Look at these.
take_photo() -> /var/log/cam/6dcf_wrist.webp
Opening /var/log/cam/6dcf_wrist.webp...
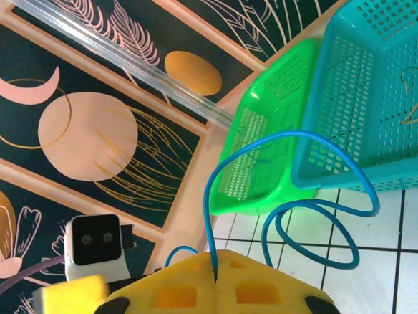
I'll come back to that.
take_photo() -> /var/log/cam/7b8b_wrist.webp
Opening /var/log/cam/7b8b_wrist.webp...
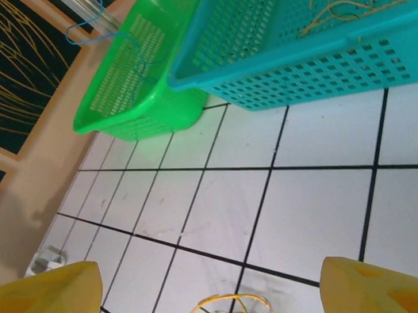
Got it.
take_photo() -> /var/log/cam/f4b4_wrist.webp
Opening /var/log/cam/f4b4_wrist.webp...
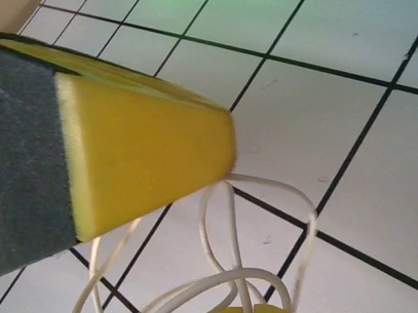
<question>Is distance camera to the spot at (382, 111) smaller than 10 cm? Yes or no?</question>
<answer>No.</answer>
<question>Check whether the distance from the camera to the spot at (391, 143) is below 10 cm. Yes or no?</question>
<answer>No.</answer>
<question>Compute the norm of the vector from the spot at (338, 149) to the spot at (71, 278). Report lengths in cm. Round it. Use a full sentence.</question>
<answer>The real-world distance between the spot at (338, 149) and the spot at (71, 278) is approximately 21 cm.</answer>
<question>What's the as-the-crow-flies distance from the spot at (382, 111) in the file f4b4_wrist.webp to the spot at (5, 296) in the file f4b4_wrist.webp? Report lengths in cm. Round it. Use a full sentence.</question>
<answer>In the real scene, the spot at (382, 111) in the file f4b4_wrist.webp and the spot at (5, 296) in the file f4b4_wrist.webp are separated by 32 cm, point to point.</answer>
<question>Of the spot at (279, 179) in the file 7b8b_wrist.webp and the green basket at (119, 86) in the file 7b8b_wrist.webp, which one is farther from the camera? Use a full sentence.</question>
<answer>Of the green basket at (119, 86) in the file 7b8b_wrist.webp and the spot at (279, 179) in the file 7b8b_wrist.webp, the more distant from the viewpoint is the green basket at (119, 86) in the file 7b8b_wrist.webp.</answer>
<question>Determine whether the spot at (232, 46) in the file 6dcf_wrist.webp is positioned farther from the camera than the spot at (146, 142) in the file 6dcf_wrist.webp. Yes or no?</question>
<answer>No.</answer>
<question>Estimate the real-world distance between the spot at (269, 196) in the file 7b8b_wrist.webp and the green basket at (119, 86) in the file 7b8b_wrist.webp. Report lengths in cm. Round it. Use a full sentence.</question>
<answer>distance from the spot at (269, 196) in the file 7b8b_wrist.webp to the green basket at (119, 86) in the file 7b8b_wrist.webp is roughly 41 cm</answer>
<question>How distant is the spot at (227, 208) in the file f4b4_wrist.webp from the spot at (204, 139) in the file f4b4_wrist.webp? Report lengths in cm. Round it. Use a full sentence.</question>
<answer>The direct distance between the spot at (204, 139) in the file f4b4_wrist.webp and the spot at (227, 208) in the file f4b4_wrist.webp works out to 17 cm.</answer>
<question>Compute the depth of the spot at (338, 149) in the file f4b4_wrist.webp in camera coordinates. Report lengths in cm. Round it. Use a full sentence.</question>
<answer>The image puts the spot at (338, 149) in the file f4b4_wrist.webp at a depth of 24 cm.</answer>
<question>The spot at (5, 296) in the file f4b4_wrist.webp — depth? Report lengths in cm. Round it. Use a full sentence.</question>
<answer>The spot at (5, 296) in the file f4b4_wrist.webp appears at a camera distance of 34 cm.</answer>
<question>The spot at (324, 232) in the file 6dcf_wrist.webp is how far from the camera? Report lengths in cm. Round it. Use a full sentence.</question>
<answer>The spot at (324, 232) in the file 6dcf_wrist.webp sits 43 cm from the camera.</answer>
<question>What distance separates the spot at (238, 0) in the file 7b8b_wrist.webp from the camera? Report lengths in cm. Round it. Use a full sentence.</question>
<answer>The spot at (238, 0) in the file 7b8b_wrist.webp appears at a camera distance of 41 cm.</answer>
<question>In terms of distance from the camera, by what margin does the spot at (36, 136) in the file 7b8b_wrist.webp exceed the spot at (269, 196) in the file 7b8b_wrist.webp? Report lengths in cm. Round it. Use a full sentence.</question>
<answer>The depth of the spot at (36, 136) in the file 7b8b_wrist.webp exceeds that of the spot at (269, 196) in the file 7b8b_wrist.webp by 39 cm.</answer>
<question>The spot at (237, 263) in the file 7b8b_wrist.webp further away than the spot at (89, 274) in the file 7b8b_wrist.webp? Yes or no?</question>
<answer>Yes.</answer>
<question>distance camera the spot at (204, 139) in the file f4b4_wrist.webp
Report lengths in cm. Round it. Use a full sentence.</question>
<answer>The distance from the camera to the spot at (204, 139) in the file f4b4_wrist.webp is 9 cm.</answer>
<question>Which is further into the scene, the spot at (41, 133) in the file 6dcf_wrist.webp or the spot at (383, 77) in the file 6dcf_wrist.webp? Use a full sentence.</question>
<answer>Of the spot at (41, 133) in the file 6dcf_wrist.webp and the spot at (383, 77) in the file 6dcf_wrist.webp, the one sitting further away is the spot at (41, 133) in the file 6dcf_wrist.webp.</answer>
